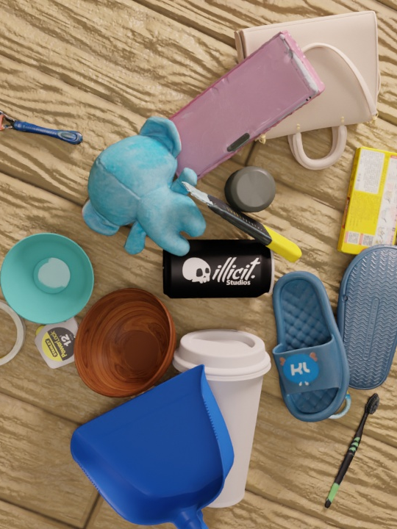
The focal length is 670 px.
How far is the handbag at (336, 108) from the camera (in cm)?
91.0
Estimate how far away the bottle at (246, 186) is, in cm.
89.7
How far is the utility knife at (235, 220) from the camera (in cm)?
86.7
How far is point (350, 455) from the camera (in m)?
0.988
